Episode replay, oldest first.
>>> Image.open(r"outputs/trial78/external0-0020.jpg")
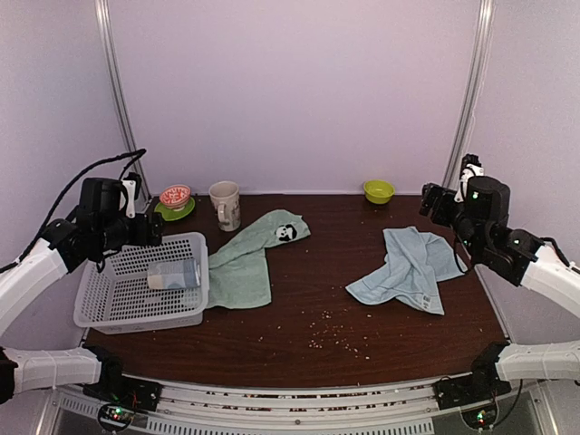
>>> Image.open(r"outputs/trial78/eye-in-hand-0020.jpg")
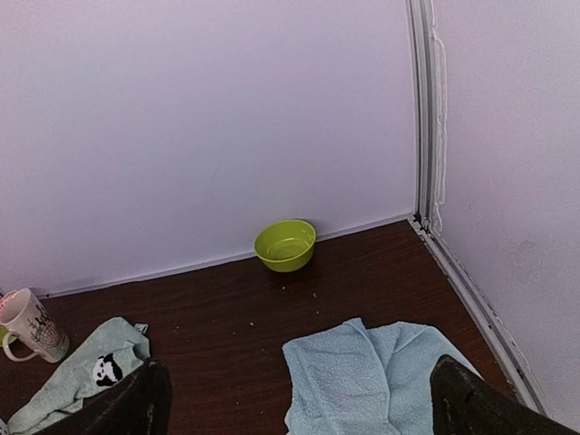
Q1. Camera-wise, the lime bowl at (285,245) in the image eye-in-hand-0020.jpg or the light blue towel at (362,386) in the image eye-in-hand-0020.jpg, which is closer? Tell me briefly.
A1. The light blue towel is the nearer one.

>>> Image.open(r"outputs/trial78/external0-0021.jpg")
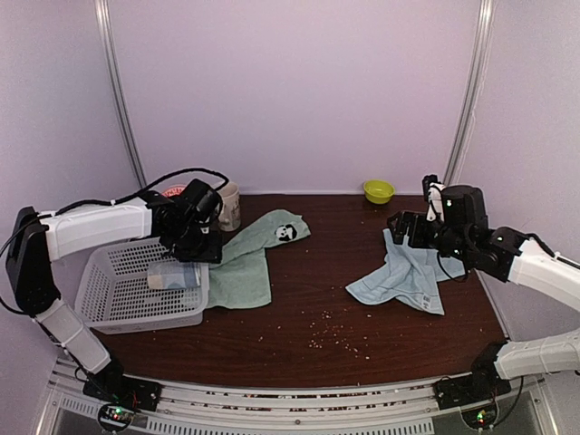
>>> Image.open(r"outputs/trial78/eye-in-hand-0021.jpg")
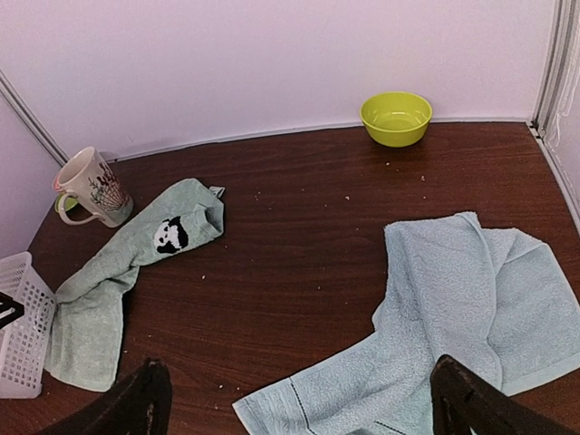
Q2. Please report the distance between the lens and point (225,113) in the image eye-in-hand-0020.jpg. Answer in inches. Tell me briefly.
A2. Looks like 18.7 inches.

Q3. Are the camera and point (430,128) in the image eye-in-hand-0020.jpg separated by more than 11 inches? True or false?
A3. true

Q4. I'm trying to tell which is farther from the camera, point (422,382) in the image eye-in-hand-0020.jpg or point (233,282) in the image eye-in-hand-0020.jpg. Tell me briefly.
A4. The more distant is point (233,282) in the image eye-in-hand-0020.jpg.

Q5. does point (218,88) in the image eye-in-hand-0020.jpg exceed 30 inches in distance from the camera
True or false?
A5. false

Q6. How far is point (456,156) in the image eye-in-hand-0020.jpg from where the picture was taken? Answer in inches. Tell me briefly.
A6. That's 18.5 inches.

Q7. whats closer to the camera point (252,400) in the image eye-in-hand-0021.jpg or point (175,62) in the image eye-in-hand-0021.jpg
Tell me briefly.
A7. Point (252,400) in the image eye-in-hand-0021.jpg is closer.

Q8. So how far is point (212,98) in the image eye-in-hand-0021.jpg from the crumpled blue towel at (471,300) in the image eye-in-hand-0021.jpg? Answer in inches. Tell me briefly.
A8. About 20.8 inches, straight-line.

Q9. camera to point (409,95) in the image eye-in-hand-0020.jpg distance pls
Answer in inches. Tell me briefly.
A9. That's 19.5 inches.

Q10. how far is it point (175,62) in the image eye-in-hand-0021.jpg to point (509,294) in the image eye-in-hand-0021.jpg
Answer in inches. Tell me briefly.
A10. roughly 24.2 inches

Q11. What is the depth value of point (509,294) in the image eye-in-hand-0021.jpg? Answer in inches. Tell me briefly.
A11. That's 10.7 inches.

